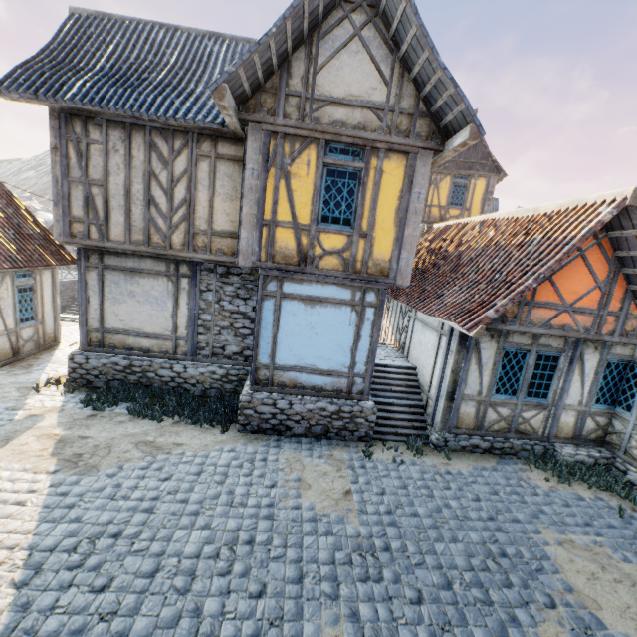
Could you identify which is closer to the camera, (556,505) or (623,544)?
(623,544)

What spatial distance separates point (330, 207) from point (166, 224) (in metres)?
4.08

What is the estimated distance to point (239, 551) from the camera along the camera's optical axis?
15.7 ft

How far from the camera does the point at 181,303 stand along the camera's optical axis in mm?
8875

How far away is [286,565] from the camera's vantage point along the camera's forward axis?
4672 millimetres

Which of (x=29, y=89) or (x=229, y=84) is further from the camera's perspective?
(x=29, y=89)

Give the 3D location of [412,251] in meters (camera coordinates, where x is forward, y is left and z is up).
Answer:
(7.47, -2.21, 1.58)

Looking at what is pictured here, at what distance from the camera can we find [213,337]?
9.13 metres

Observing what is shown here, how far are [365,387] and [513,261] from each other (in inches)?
180

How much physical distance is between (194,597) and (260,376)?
4.30 m

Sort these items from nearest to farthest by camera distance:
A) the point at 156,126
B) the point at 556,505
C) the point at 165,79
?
the point at 556,505 → the point at 156,126 → the point at 165,79

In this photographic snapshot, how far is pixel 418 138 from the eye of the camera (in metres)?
6.86

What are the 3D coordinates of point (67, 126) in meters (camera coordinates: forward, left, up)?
(7.31, 5.77, 4.40)

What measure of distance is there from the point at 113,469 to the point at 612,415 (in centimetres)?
1186

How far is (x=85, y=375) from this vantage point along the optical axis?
8938 millimetres

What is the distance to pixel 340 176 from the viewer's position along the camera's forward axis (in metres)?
7.04

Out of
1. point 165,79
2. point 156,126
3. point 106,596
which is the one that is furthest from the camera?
point 165,79

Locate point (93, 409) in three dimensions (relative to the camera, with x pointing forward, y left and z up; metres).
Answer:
(7.83, 5.54, -2.24)

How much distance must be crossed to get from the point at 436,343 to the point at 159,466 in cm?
715

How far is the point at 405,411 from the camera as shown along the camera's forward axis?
881 cm

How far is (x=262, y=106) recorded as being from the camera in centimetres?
662

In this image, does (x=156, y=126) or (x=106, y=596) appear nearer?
(x=106, y=596)

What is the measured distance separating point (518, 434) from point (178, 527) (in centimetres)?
812
